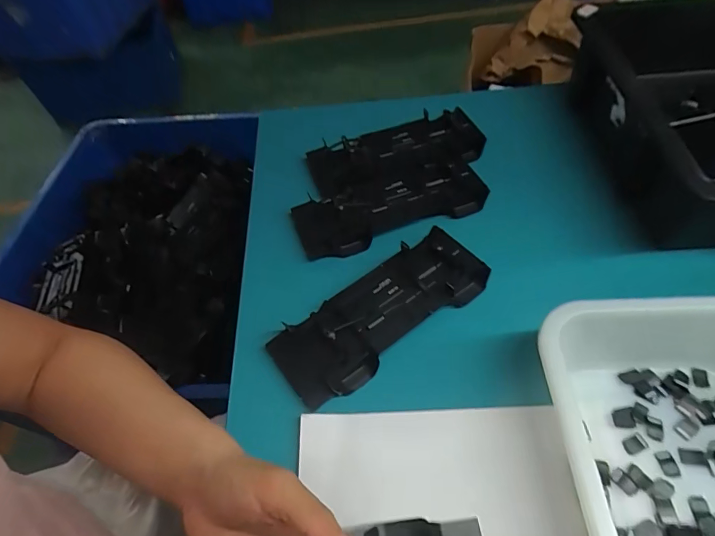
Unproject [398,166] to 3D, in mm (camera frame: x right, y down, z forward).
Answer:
(44, -110, 461)

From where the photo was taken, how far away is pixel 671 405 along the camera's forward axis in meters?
0.315

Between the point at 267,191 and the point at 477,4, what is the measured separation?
6.977 feet

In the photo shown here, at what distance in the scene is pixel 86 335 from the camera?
360 mm

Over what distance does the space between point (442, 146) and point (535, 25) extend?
57.3 centimetres

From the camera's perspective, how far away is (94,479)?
0.400m

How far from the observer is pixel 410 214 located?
43.4 cm

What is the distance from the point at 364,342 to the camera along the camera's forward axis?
34.5 centimetres

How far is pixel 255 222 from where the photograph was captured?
1.493ft

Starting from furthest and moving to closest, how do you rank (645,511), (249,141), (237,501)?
(249,141) > (645,511) > (237,501)

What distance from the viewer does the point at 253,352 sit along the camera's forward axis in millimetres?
365

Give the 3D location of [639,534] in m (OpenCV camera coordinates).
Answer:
(0.178, 0.168, 0.270)

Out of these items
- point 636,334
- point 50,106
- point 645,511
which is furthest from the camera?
point 50,106

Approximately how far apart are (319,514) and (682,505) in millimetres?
239

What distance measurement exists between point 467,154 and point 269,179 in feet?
0.743

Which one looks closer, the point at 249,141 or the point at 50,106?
the point at 249,141

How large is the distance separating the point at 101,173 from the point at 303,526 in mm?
889

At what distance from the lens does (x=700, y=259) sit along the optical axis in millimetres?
405

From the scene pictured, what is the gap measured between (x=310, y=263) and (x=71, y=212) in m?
0.632

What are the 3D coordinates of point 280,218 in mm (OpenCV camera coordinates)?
(-82, -53, 456)

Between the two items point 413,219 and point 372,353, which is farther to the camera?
point 413,219

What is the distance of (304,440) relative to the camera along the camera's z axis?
316mm

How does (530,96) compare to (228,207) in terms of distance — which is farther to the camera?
(228,207)
